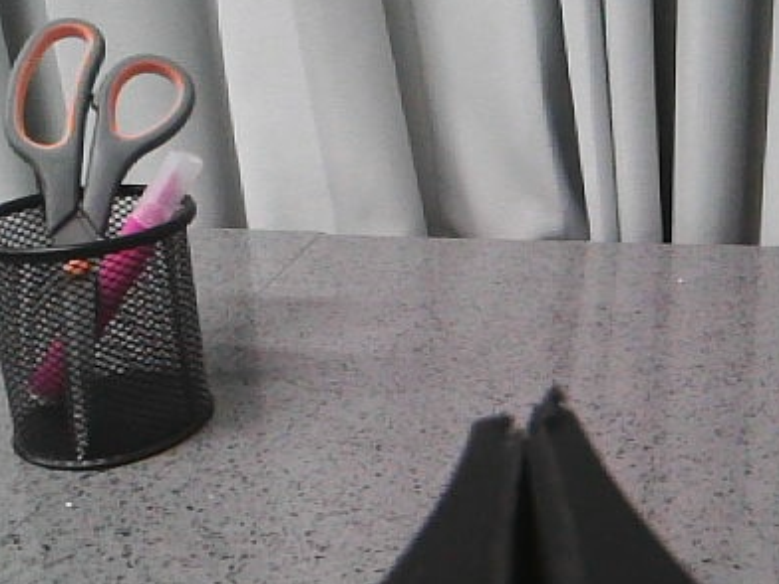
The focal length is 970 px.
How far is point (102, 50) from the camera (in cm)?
45.6
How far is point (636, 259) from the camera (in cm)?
62.1
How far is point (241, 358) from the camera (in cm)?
49.7
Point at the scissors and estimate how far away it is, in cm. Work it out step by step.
Pixel: (76, 211)
Edge pixels: (10, 77), (131, 165)
Size in the image = sqrt((131 - 10)^2 + (165 - 77)^2) = 150 px
Actual size ≈ 6.5 cm
Depth = focal length * actual size / size in the image = 970 * 6.5 / 150 = 42.0 cm
